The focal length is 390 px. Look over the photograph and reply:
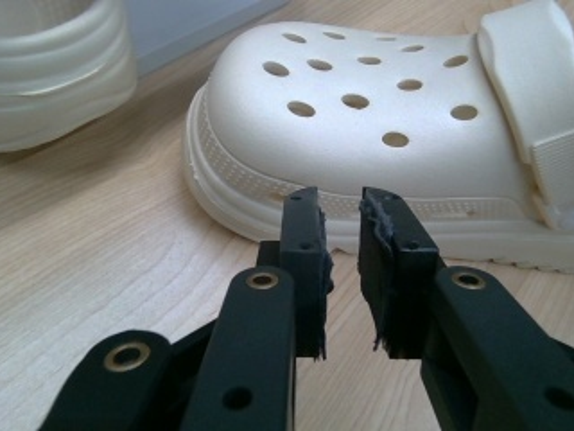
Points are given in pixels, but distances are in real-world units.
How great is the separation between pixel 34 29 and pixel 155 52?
0.064m

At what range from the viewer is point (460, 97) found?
0.469 feet

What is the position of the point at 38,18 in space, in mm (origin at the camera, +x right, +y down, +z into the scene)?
(-97, -77, 155)

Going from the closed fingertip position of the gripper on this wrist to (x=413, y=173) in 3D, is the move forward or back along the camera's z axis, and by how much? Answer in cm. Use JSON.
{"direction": "forward", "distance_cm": 3.1}

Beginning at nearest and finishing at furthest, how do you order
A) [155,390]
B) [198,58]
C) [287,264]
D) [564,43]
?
[155,390] < [287,264] < [564,43] < [198,58]

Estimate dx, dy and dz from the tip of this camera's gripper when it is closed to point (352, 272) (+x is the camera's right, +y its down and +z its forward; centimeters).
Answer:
(1.8, 2.5, 7.6)

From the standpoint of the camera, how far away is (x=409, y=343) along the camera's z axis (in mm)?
79

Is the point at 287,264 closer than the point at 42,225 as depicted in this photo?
Yes

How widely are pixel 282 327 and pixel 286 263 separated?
1.8 cm

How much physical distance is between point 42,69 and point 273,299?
118mm

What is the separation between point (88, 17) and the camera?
0.134 m

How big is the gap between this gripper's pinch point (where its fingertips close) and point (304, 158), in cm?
3.6

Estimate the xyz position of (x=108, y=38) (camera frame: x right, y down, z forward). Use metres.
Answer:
(-0.065, -0.064, 0.143)

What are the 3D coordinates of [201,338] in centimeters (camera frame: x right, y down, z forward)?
(-1.5, 2.1, 6.8)

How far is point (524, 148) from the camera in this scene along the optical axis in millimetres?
139

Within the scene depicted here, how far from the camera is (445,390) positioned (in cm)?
6.6

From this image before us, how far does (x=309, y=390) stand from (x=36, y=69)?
0.153 metres

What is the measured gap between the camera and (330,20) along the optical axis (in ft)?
0.883

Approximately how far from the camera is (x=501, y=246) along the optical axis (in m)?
0.181

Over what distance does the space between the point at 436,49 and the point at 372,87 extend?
3.8 cm

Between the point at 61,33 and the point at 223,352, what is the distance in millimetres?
125

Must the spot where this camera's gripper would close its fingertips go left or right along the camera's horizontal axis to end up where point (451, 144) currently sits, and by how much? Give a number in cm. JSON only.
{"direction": "right", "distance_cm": 4.6}

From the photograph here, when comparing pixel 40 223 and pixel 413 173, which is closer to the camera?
pixel 413 173

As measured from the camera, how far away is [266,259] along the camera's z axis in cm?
8.7

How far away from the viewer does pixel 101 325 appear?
152mm

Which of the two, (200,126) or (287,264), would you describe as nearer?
(287,264)

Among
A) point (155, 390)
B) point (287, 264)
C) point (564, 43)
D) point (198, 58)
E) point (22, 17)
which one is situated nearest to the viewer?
point (155, 390)
